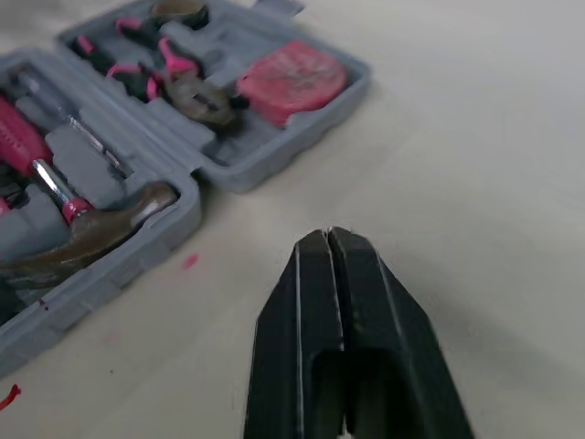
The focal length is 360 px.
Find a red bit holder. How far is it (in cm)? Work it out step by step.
Location: (299, 78)
Edges: (253, 109), (332, 56)
Apparent size = √((332 − 253)² + (109 − 56)²) = 95 px
Actual size ≈ 5.9 cm
Distance from the camera = focal length × actual size ÷ apparent size = 360 × 5.9 ÷ 95 = 22.4 cm
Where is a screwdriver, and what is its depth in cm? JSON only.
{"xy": [51, 100], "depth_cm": 21.3}
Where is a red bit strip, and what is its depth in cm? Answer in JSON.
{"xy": [15, 390], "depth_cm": 13.7}
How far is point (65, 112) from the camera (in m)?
0.21
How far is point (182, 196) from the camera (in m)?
0.17
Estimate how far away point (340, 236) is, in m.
0.08
